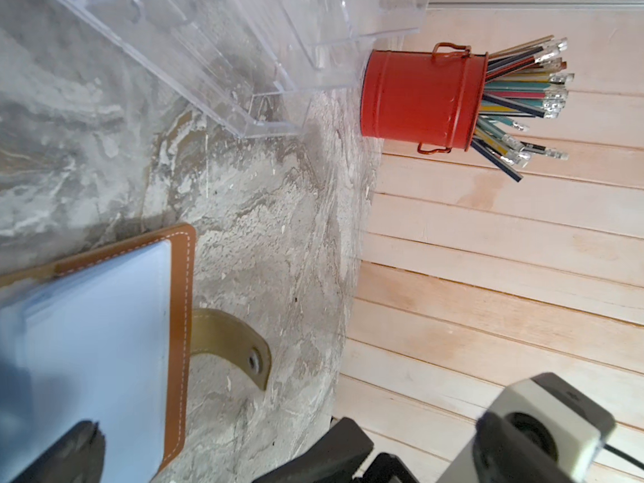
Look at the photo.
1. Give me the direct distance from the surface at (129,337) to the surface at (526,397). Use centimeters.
15.6
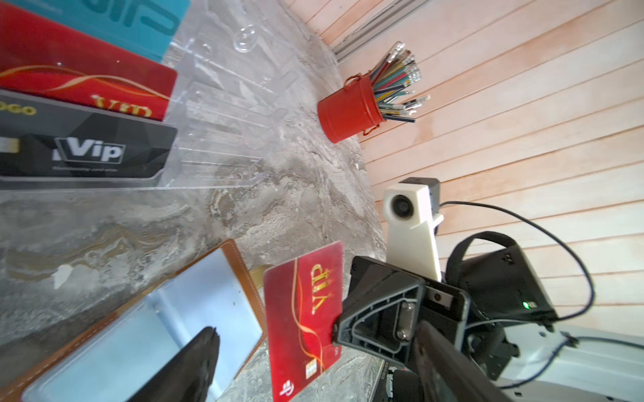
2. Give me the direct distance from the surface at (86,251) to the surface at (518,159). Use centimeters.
77.8
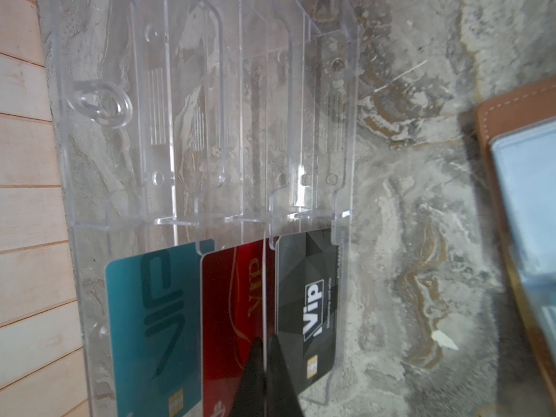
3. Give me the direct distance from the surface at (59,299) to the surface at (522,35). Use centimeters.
47.2
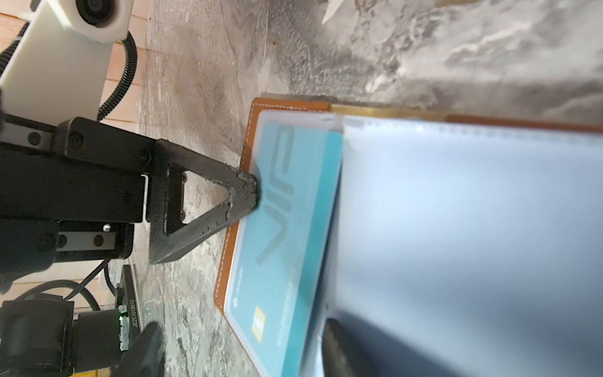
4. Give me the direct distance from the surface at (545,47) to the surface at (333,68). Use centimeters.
6.1
